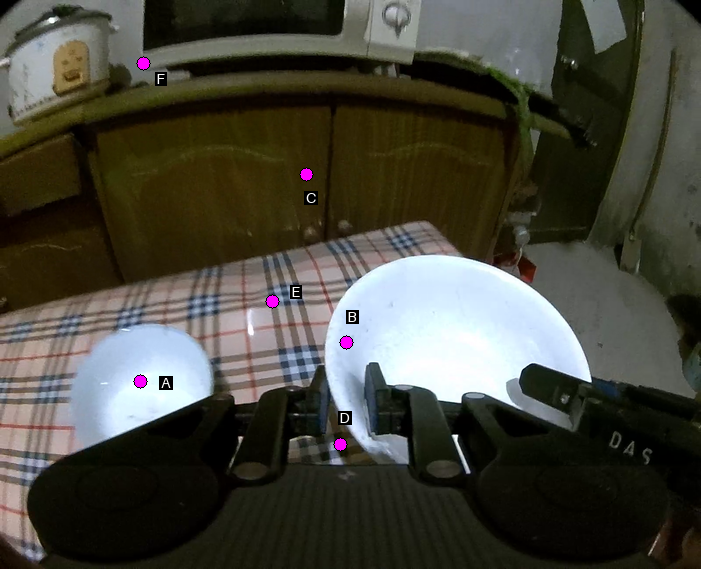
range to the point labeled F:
329 millimeters
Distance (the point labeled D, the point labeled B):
137 millimeters
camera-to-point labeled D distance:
258 millimeters
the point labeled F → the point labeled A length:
467 millimeters
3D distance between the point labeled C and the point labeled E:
218 millimeters
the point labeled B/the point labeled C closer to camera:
the point labeled B
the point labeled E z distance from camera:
367 millimeters
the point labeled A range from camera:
242 millimeters
